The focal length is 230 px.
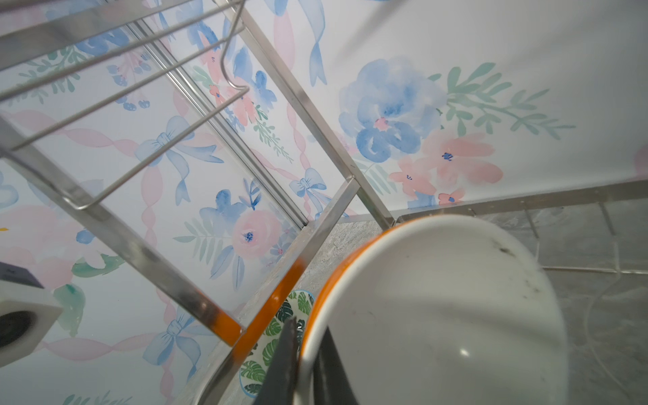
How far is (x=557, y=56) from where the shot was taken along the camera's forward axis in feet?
0.652

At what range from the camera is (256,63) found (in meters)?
0.419

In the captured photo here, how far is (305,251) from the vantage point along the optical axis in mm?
173

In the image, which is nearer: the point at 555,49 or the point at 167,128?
the point at 555,49

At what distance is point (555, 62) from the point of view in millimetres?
201

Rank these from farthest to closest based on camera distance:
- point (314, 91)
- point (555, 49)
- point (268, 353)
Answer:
point (314, 91)
point (268, 353)
point (555, 49)

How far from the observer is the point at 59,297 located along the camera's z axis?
1.376 feet

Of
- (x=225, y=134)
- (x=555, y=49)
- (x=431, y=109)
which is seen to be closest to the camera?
(x=555, y=49)

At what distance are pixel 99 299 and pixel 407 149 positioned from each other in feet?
2.054

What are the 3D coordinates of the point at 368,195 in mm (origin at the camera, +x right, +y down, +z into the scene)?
(61, -6, 221)

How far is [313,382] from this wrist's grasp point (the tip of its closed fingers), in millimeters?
31

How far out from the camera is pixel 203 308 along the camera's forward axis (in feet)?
0.429

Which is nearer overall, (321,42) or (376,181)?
(321,42)

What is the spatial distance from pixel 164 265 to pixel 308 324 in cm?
9.0

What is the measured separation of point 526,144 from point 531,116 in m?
0.030

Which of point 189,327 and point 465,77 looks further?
point 189,327

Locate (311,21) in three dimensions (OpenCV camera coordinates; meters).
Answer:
(0.007, -0.232, 0.310)

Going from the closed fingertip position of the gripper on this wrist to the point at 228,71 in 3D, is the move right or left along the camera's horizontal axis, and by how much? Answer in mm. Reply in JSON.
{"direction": "left", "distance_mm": 163}

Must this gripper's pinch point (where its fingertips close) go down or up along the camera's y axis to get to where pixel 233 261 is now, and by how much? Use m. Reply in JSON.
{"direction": "down", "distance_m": 0.094}

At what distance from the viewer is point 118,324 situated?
1.515 ft

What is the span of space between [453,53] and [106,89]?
65.3 cm

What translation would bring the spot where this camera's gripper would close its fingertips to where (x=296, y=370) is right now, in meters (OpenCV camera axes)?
(-0.002, -0.005, -0.028)

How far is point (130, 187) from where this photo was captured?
499 mm

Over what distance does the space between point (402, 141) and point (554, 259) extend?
0.207 metres

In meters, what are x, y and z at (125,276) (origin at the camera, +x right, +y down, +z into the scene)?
(-0.378, 0.146, 0.476)

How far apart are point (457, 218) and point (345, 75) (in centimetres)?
30.3

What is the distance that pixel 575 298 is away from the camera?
16.9cm
